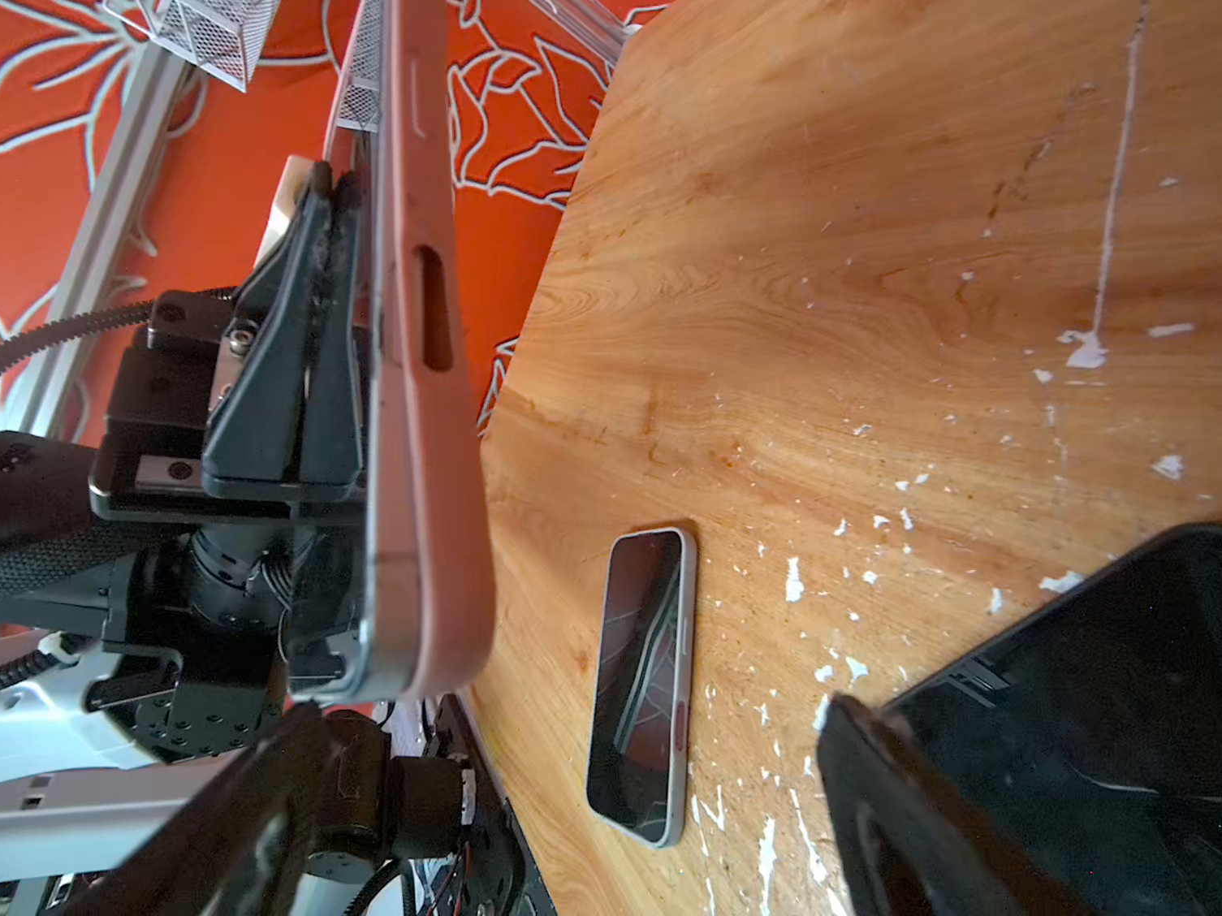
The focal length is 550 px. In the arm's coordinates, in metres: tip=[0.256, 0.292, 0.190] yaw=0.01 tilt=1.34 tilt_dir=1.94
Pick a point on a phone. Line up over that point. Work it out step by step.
Phone: at (650, 589)
Going straight down, the gripper lands at: (1023, 788)
Offset right in the image ≈ -0.151 m
Offset up in the image ≈ 0.110 m
Image right, in the arm's axes = (cos(yaw), sin(yaw)) = (cos(0.01), sin(0.01)) = (1.000, 0.010)
Image up, in the arm's axes = (-sin(yaw), cos(yaw)) = (-0.010, 1.000)
Move = offset right × image right + offset up × image up = -0.151 × (1.000, 0.010) + 0.110 × (-0.010, 1.000) = (-0.152, 0.108) m
New position = tip + move = (0.256, 0.292) + (-0.152, 0.108) = (0.104, 0.400) m
Length of the move = √((-0.152)² + 0.108²) = 0.186 m
Lined up before the move (within 0.02 m)? 0.186 ≥ 0.02, so no
